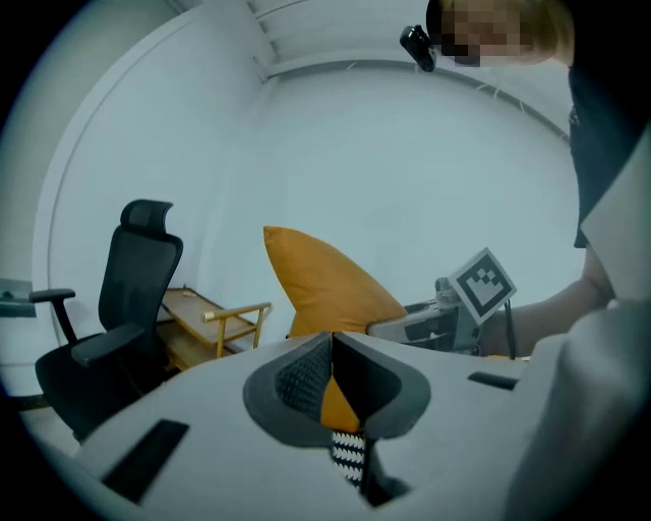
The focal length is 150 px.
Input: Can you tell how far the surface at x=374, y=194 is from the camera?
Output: 69.6 centimetres
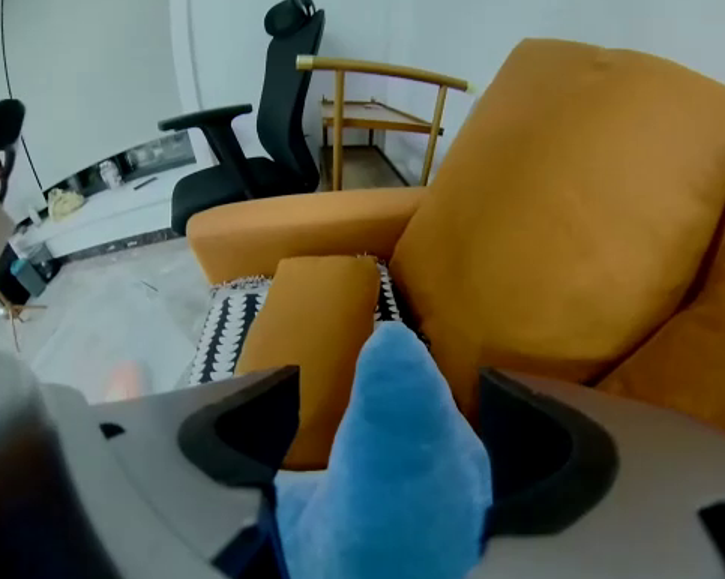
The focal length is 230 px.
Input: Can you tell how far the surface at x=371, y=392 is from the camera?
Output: 12.1 centimetres
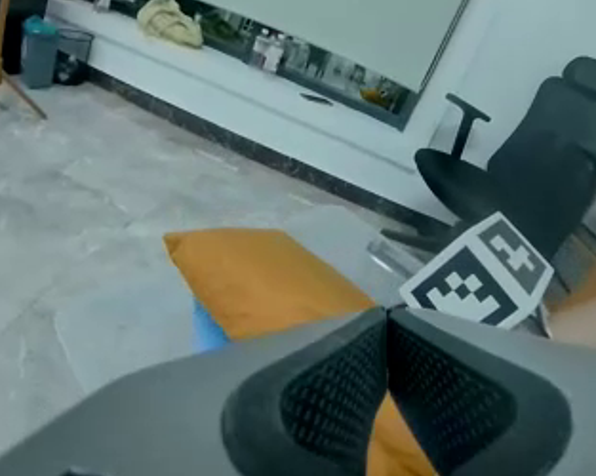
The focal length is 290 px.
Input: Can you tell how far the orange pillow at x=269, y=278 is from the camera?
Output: 28.3 centimetres
